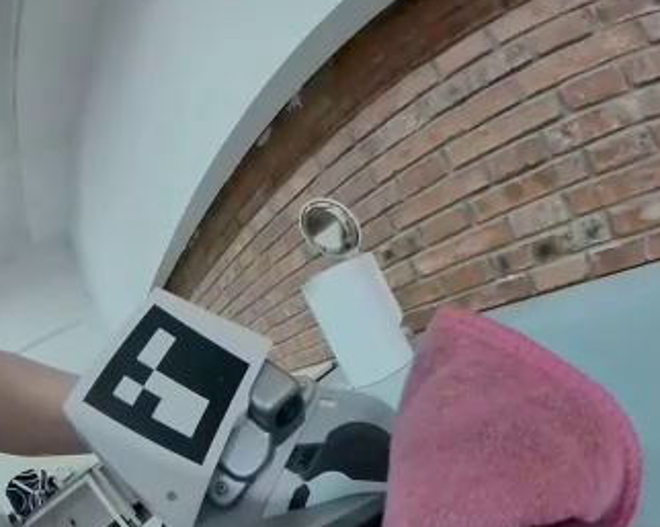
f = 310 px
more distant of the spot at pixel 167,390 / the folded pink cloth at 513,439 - the spot at pixel 167,390
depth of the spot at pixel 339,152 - 78 cm
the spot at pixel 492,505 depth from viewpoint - 5 cm
